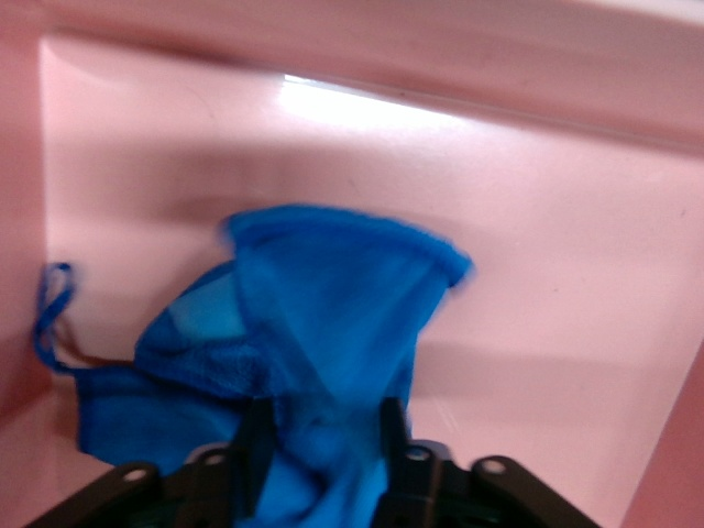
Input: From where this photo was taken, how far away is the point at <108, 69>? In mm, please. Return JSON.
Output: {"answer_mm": 155}
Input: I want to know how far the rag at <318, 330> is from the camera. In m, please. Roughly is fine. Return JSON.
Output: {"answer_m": 0.15}
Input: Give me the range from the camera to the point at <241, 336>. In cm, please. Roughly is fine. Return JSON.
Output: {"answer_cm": 17}
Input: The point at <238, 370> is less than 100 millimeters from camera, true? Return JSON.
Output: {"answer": false}
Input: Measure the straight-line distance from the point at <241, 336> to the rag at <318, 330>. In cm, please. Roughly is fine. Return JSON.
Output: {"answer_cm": 4}
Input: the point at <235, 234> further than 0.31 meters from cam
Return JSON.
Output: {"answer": false}
